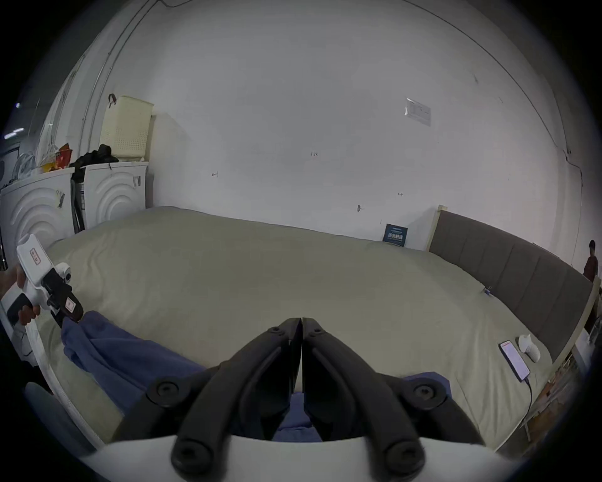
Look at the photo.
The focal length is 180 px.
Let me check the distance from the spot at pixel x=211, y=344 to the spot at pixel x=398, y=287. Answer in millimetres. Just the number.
546
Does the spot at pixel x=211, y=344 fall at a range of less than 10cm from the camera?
no
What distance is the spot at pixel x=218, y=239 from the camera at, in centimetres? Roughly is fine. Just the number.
68
